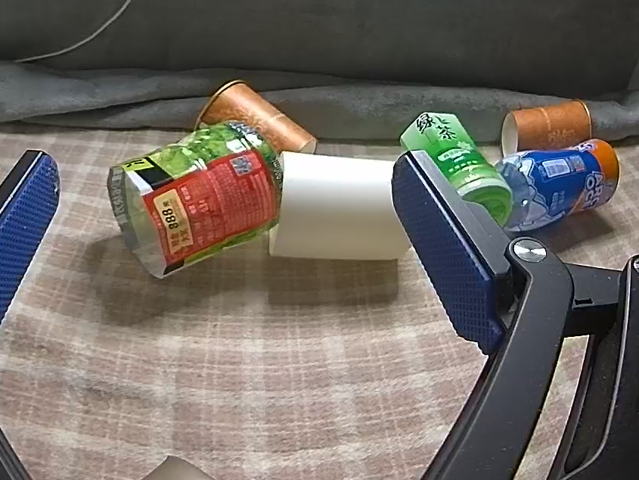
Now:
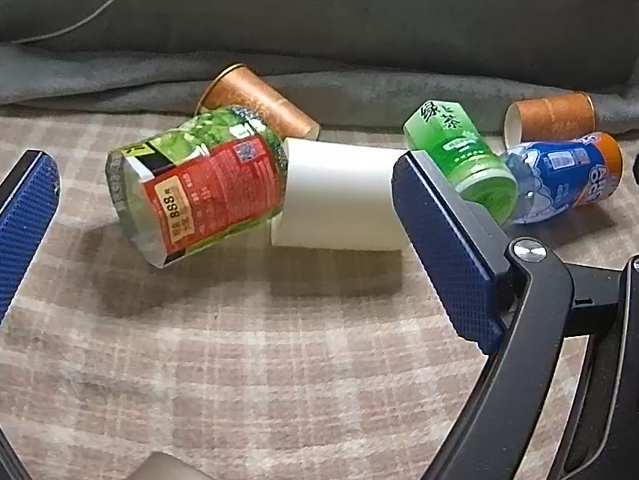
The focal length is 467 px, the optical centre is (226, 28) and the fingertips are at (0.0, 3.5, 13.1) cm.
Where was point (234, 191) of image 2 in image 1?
[231, 203]
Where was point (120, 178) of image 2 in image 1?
[122, 192]
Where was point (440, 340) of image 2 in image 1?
[437, 346]
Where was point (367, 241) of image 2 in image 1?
[364, 251]
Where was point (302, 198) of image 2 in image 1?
[299, 210]
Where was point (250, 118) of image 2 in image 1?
[247, 133]
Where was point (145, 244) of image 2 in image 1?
[146, 256]
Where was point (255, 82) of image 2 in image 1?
[253, 98]
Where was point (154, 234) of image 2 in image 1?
[154, 245]
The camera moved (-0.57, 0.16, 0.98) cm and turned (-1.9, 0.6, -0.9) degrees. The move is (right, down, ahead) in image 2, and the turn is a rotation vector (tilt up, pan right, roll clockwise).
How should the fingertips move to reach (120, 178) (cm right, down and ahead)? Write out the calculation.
Same point in image 1: (122, 192)
Lens distortion: small
Without the rotation = (122, 192) rotated by (1.9, -0.6, 0.9) degrees = (116, 173)
Parallax in y = 173 − 178 = -5 px, too small to triangulate
Estimated depth ≈ 26.8 cm
Right of the camera ≈ -6.4 cm
Down from the camera ≈ 9.1 cm
Offset = (right, down, depth) − fingertips = (-6.4, 9.1, 26.8) − (0.0, 3.5, 13.1) = (-6.4, 5.6, 13.7) cm
Would closing now pinch that exact spot? no
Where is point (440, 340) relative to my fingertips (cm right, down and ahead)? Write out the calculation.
Same point in image 1: (437, 346)
Lens distortion: too large to triangulate
Estimated depth ≈ 21.1 cm
Right of the camera ≈ 12.9 cm
Down from the camera ≈ 18.7 cm
Offset = (right, down, depth) − fingertips = (12.9, 18.7, 21.1) − (0.0, 3.5, 13.1) = (12.9, 15.2, 8.0) cm
Would closing now pinch that exact spot? no
